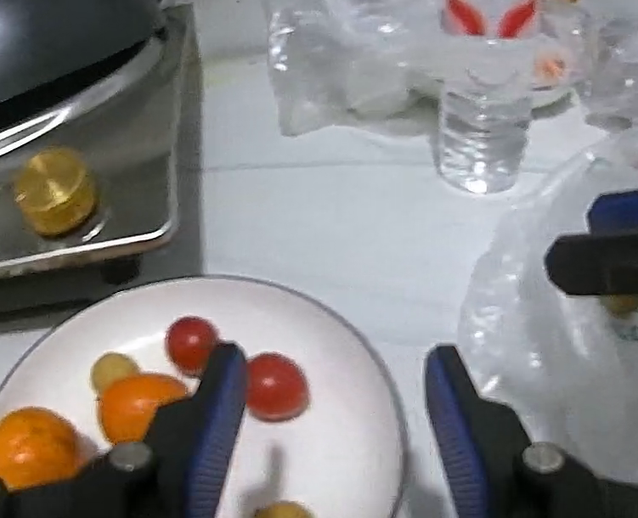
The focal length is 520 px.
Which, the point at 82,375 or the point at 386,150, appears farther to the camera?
the point at 386,150

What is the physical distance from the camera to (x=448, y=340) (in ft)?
0.818

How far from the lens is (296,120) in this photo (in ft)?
1.380

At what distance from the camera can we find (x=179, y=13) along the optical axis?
542mm

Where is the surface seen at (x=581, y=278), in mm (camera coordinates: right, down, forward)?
(74, 6, 134)

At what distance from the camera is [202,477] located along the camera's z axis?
0.083 meters

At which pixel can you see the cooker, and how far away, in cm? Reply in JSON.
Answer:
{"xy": [132, 157], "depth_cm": 25.7}

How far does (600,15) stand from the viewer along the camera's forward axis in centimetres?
62.2

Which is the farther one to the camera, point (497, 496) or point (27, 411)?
point (27, 411)

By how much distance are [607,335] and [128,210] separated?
0.245 meters

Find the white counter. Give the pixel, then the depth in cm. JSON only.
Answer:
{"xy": [319, 208], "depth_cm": 34.2}

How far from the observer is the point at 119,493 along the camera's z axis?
7.1 cm

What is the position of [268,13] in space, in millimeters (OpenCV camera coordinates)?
(-41, -197, 385)

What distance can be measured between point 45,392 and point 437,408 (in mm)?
185

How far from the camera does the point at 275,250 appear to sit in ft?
1.023

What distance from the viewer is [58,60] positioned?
317 mm

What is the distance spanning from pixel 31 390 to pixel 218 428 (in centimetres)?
15.9

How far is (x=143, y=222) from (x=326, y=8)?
222mm

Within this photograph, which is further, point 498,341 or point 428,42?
point 428,42
